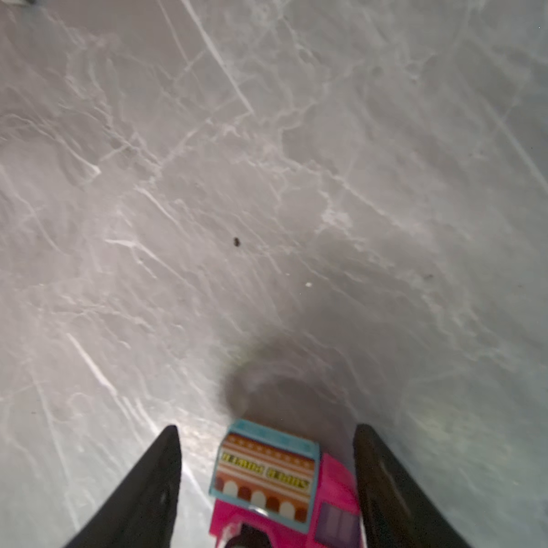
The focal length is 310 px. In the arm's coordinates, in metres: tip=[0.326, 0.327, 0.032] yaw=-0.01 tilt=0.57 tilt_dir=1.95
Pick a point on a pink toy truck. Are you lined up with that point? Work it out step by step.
Pink toy truck: at (276, 478)
Going straight down, the gripper lands at: (263, 439)
Offset right in the picture ≈ 0.005 m
Offset up in the picture ≈ -0.007 m
Picture right, in the arm's axes = (cos(yaw), sin(yaw)) = (cos(-0.01), sin(-0.01)) = (1.000, -0.010)
Picture up, in the arm's axes = (-sin(yaw), cos(yaw)) = (0.010, 1.000)
Move = offset right * picture right + offset up * picture up = 0.005 * (1.000, -0.010) + (-0.007) * (0.010, 1.000) = (0.005, -0.007) m
Goal = tip + move = (0.326, 0.327) + (0.005, -0.007) = (0.331, 0.320) m
Length of the move = sqrt(0.005^2 + (-0.007)^2) = 0.009 m
Lined up (within 0.02 m)? 0.009 < 0.02, so yes
